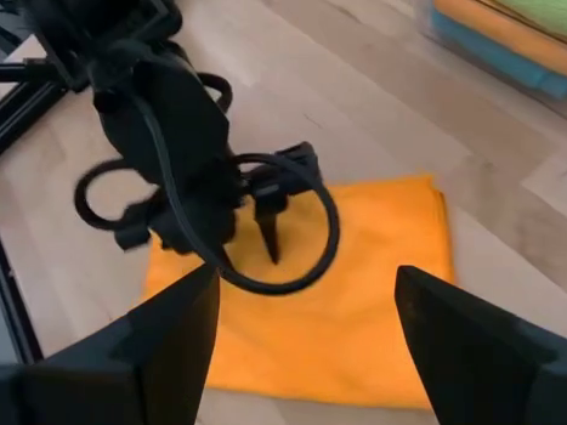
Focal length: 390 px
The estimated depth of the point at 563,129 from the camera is 33.7cm.
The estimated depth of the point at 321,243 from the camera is 36.5cm.
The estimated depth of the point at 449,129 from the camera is 37.1cm.
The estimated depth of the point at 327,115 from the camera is 42.1cm.
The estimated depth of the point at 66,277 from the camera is 46.1cm.
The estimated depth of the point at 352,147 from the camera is 39.7cm.
